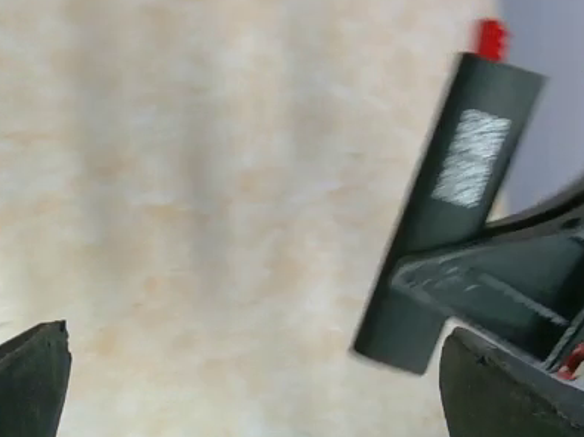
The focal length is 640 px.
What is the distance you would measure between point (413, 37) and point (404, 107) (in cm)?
7.3

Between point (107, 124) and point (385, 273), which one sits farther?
point (107, 124)

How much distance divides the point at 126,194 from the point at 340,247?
219mm

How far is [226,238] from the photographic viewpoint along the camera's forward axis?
1.512 feet

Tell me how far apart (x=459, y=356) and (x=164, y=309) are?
0.308 metres

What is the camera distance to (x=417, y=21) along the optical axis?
0.659m

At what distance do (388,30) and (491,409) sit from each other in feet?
1.802

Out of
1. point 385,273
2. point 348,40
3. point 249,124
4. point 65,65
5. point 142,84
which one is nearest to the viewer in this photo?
point 385,273

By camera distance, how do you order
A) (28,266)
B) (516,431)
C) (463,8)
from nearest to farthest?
1. (516,431)
2. (28,266)
3. (463,8)

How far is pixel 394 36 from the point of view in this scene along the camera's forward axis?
628 mm

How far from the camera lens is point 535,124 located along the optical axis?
831 millimetres

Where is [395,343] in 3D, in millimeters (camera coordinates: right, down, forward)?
(51, 62, 317)

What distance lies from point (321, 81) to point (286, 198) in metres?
0.109

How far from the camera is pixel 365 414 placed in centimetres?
57.6

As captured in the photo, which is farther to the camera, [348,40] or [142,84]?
[348,40]

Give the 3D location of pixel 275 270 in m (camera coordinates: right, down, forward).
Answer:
(-0.014, 0.041, 0.496)

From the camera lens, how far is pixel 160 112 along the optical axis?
422 millimetres

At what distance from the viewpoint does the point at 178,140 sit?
0.432 metres

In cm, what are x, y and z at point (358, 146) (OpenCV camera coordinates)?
(5.8, -6.3, 58.0)

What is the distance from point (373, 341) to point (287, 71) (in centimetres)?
26.8

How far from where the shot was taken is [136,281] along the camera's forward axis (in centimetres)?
40.3

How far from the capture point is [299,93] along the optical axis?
0.525m

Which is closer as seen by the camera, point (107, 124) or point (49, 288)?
point (49, 288)
